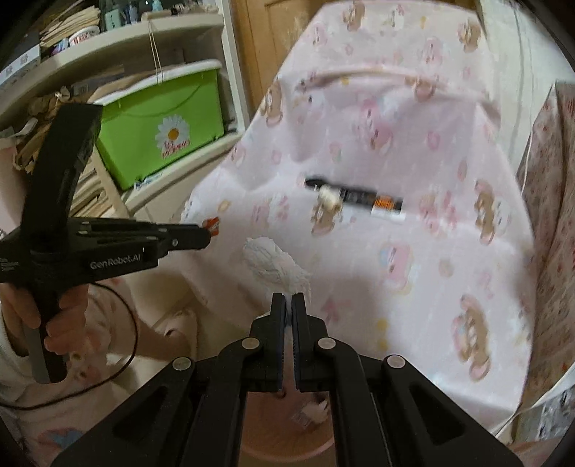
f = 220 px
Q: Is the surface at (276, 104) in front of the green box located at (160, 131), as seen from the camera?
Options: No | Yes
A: Yes
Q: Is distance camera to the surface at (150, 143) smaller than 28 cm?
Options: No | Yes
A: No
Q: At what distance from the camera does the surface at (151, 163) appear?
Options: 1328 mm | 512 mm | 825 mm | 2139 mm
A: 512 mm
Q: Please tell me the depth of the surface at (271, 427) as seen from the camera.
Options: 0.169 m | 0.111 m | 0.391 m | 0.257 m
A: 0.391 m
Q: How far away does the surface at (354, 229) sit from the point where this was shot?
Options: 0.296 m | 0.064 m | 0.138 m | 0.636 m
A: 0.296 m
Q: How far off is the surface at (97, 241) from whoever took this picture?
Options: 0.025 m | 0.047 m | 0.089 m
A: 0.089 m
